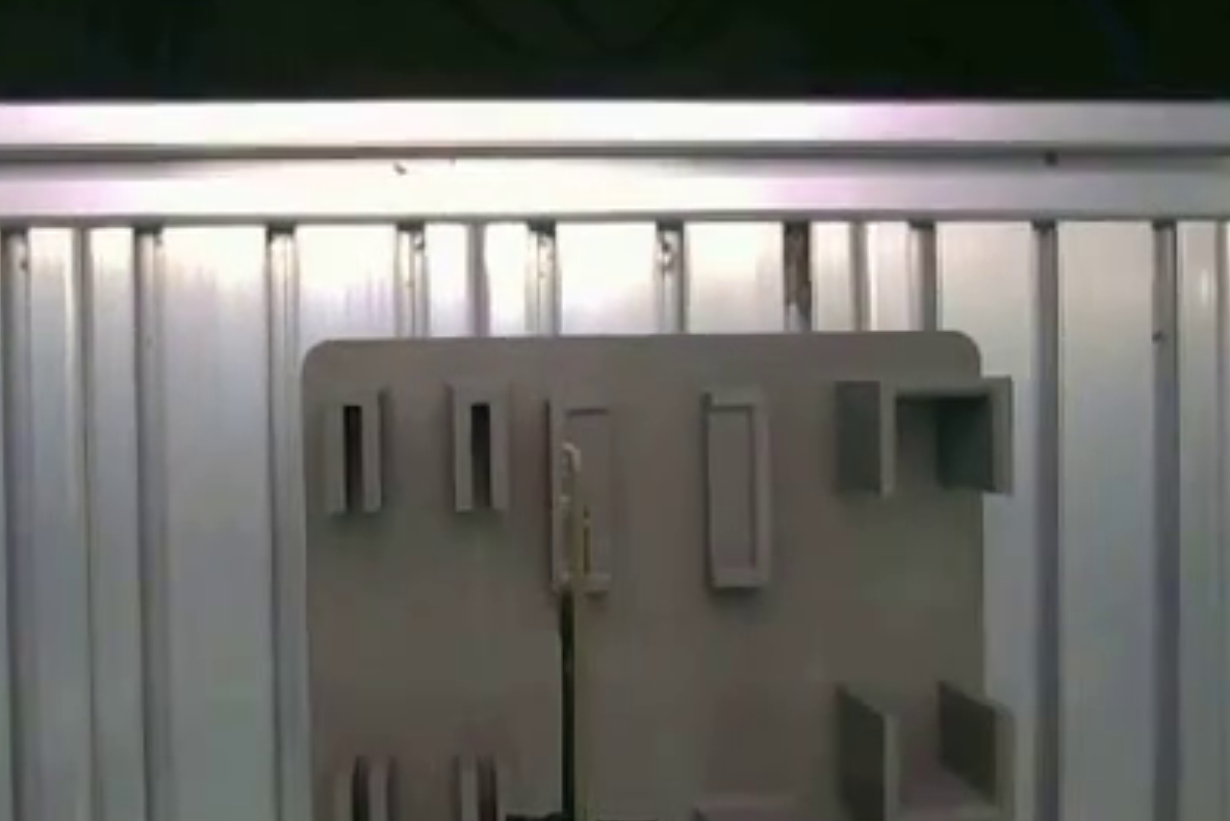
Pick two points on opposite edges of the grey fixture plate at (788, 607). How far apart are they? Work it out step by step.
Actual span ≈ 20.6 cm
Edge pixels: (310, 657), (981, 648)
Span in pixels = √((981 − 310)² + (657 − 648)²) = 671 px
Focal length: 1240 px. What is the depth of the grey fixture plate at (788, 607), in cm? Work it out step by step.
Distance from the camera = focal length × actual span ÷ span in pixels = 1240 × 20.6 ÷ 671 = 38.1 cm
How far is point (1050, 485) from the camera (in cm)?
39.0
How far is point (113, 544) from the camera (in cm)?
37.5
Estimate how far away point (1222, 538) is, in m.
0.394
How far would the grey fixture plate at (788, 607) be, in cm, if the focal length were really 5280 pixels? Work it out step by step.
Distance from the camera = focal length × actual span ÷ span in pixels = 5280 × 20.6 ÷ 671 = 162.1 cm
